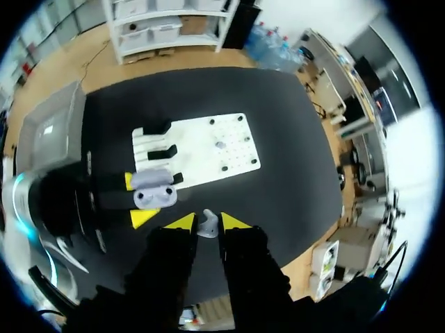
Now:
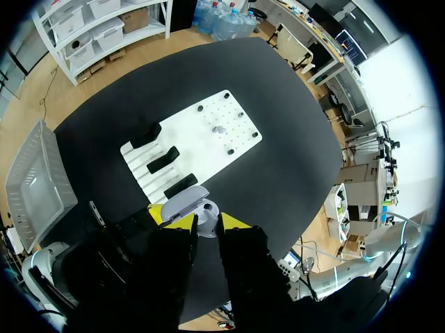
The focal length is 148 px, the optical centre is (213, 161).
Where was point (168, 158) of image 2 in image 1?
[167, 153]
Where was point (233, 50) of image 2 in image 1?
[263, 79]
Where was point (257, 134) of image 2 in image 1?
[256, 161]
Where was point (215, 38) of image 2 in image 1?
[259, 65]
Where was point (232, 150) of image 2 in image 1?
[226, 168]
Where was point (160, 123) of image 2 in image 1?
[173, 122]
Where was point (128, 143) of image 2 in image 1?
[141, 128]
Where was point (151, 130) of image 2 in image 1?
[163, 124]
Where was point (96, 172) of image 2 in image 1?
[105, 141]
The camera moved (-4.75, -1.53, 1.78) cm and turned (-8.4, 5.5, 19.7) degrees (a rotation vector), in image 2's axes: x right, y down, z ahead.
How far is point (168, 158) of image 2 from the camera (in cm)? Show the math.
Match in image 1: (167, 153)
Lens distortion: small
With the camera's turn undone = (167, 153) rotated by (8.4, -5.5, -19.7) degrees = (147, 150)
Shift in x = 147 − 168 = -21 px
Pixels from centre = 147 − 213 = -66 px
Depth = (focal length × move right − pixels from centre × move ahead) / shift = (148 × (-4.75) − (-66) × 1.78) / (-21) = (-703 − (-117.48)) / (-21) = -585.52 / (-21) = 27.9 cm
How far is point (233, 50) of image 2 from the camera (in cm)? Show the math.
Match in image 1: (263, 79)
Lens distortion: too large to triangulate
Depth by eye ≈ 39.1 cm
